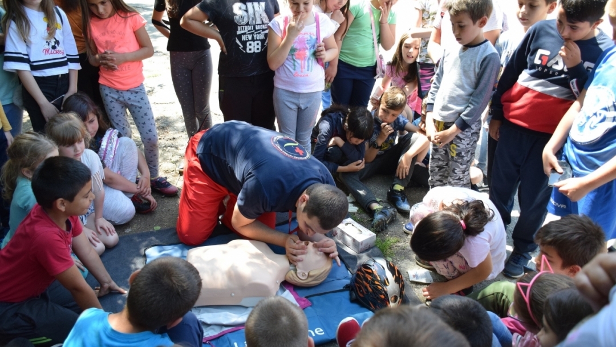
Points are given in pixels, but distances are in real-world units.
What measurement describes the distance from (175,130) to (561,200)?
151 inches

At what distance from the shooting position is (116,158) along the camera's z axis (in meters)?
3.55

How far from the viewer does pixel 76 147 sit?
3.06 metres

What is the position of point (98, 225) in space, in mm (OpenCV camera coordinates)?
(-1513, 377, 3240)

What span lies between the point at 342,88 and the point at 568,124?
2171mm

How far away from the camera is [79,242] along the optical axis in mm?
2695

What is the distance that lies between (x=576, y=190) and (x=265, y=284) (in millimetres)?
1914

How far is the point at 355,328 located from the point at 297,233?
91cm

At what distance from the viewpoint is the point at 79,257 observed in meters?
2.76

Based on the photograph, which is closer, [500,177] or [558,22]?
[558,22]

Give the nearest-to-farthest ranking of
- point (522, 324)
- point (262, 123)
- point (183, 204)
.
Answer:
point (522, 324) → point (183, 204) → point (262, 123)

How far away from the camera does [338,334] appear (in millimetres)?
2516

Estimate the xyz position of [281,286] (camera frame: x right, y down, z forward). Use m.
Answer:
(-0.18, 0.76, 3.02)

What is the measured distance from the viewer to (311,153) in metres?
4.27

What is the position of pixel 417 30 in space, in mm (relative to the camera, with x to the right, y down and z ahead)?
(1085, -1420, 4461)

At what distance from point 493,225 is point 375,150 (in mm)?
1599

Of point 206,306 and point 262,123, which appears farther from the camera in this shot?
point 262,123

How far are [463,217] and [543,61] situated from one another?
1171 mm

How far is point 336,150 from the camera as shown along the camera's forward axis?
4.04 metres

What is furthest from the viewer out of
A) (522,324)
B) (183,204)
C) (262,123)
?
(262,123)

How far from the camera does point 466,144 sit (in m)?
3.53

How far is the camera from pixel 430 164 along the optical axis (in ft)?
12.6
